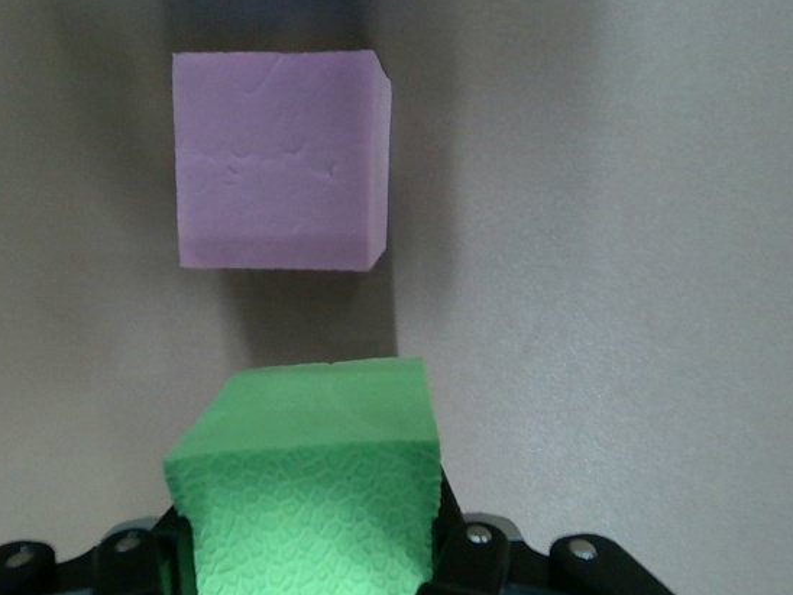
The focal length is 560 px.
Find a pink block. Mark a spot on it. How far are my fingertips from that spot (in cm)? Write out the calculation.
Where the fingertips would meet: at (323, 479), depth ≈ 16.4 cm
Pink block: at (278, 157), depth ≈ 15.7 cm
Ahead = object depth - fingertip depth = 15.7 - 16.4 = -0.7 cm
Right of the fingertips ≈ -1.2 cm
Down from the fingertips ≈ -9.3 cm
Total distance = sqrt(ahead^2 + right^2 + down^2) = sqrt((-0.7)^2 + (-1.2)^2 + (-9.3)^2) = 9.4 cm
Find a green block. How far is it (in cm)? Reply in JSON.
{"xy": [308, 484], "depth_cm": 11.6}
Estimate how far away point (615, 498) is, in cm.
22.8
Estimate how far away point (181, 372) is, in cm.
24.5
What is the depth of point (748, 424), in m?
0.215
